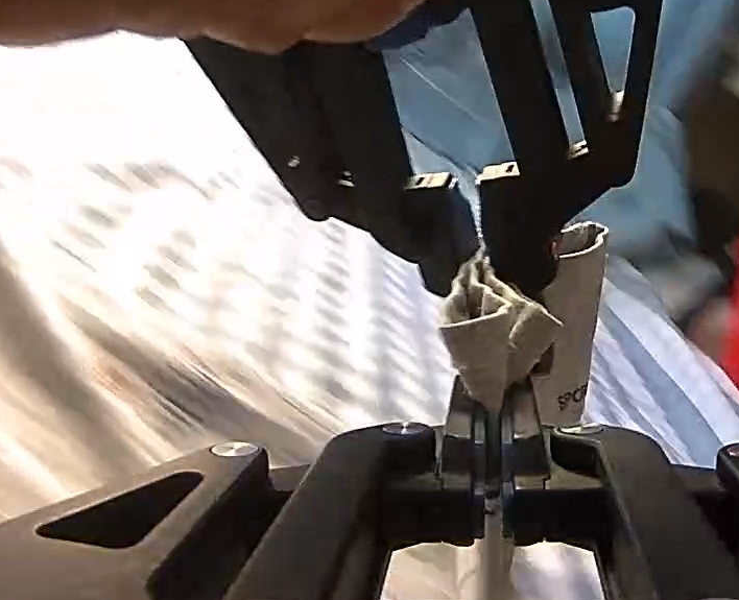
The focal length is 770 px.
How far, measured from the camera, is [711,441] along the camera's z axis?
510 mm

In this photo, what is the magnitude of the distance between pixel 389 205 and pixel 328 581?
0.128 meters

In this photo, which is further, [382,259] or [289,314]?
[382,259]

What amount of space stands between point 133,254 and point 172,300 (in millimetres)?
32

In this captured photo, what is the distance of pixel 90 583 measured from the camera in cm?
6.3

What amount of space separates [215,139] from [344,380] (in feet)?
0.895

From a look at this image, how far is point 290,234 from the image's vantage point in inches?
18.92

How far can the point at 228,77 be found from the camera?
0.175 meters

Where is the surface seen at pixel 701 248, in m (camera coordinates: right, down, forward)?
(0.478, -0.068, 1.057)

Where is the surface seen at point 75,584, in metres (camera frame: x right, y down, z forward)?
(-0.027, 0.026, 0.063)

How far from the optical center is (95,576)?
6.5 cm

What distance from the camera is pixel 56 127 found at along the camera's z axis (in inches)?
16.09

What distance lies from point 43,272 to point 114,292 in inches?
1.25

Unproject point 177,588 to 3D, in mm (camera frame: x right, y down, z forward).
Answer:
(-19, 27, 69)

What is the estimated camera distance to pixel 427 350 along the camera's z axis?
44.1 centimetres

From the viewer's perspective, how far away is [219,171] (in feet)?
1.650

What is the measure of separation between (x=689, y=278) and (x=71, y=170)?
2.731ft

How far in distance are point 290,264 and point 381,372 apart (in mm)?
94

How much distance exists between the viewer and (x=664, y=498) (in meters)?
0.077
